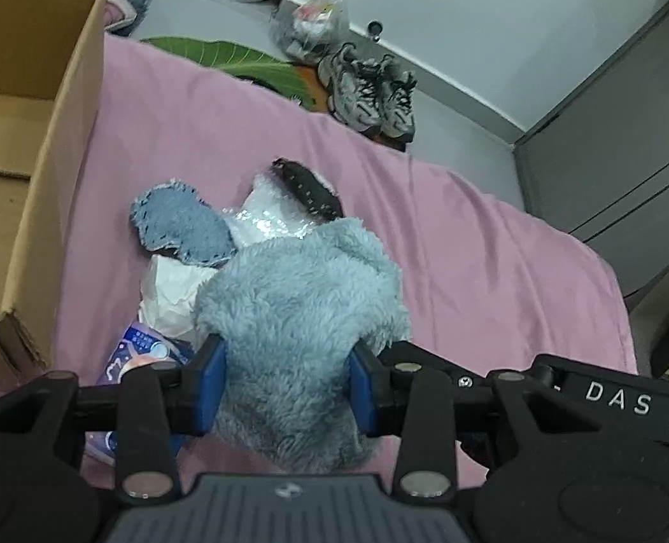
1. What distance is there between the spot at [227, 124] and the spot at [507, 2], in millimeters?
1150 millimeters.
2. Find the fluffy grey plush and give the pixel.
[298, 311]
